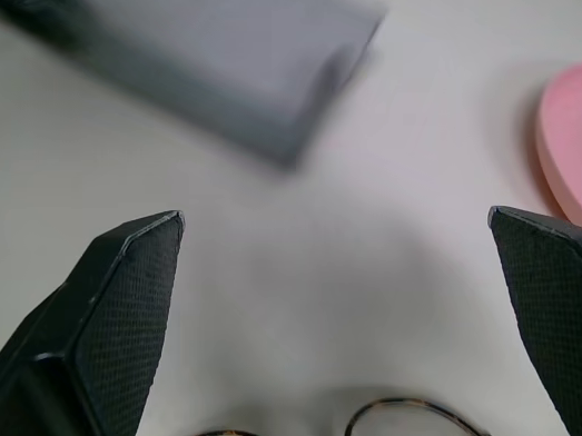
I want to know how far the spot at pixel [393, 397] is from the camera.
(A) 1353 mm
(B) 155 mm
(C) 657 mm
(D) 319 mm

(B)

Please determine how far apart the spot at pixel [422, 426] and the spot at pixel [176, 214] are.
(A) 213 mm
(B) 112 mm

(B)

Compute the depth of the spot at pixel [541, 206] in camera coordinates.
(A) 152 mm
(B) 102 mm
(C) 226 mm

(C)

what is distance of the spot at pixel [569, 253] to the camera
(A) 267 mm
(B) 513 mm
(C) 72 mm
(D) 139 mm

(C)

